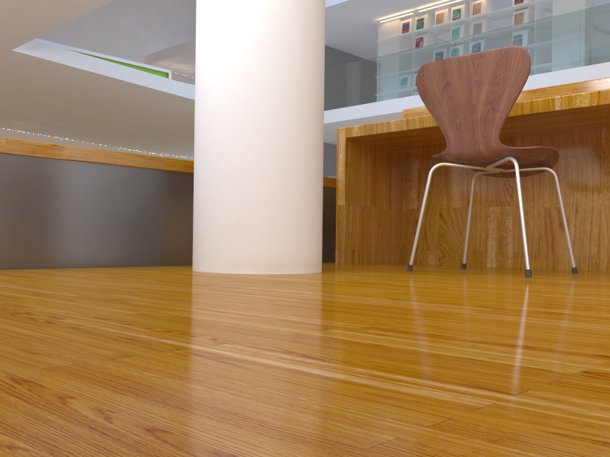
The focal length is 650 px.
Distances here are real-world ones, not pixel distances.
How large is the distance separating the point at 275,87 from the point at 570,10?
29.9 feet

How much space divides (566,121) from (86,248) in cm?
177

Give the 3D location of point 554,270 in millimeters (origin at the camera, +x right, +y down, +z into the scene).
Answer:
(965, 164, 2548)

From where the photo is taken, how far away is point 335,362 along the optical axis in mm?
539

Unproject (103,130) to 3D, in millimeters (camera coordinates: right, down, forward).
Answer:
(-4023, -1956, 12894)

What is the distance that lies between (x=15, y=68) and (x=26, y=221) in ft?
26.3

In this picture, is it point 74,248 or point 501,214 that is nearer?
point 74,248

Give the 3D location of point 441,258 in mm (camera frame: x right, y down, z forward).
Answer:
(627, 137, 3021)

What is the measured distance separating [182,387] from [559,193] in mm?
2007

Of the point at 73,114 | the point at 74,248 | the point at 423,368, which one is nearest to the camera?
the point at 423,368

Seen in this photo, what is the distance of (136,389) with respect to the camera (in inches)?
16.8

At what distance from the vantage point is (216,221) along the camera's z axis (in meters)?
1.98

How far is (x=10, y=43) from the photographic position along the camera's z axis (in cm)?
810

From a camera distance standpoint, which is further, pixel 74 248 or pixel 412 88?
pixel 412 88

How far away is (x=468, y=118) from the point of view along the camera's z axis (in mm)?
2089

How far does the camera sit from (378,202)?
302 cm

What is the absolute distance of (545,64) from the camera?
28.9 feet

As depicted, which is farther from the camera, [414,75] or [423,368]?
[414,75]

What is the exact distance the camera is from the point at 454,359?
56cm

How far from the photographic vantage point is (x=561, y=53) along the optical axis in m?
8.66

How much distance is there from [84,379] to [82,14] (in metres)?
7.69

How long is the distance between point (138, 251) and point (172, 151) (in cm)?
1306

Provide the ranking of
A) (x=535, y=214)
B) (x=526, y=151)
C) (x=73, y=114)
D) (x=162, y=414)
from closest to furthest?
(x=162, y=414) → (x=526, y=151) → (x=535, y=214) → (x=73, y=114)
